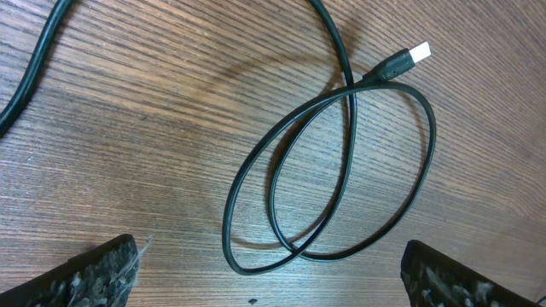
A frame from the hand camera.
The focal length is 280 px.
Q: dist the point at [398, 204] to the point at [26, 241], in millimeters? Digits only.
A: 207
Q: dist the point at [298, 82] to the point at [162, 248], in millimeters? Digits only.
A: 105
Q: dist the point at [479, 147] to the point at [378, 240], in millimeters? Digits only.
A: 102
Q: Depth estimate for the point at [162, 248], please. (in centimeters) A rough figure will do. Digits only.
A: 14
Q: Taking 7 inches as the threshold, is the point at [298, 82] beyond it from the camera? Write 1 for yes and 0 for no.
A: 0
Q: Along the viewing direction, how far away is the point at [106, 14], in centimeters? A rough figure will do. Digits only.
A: 9
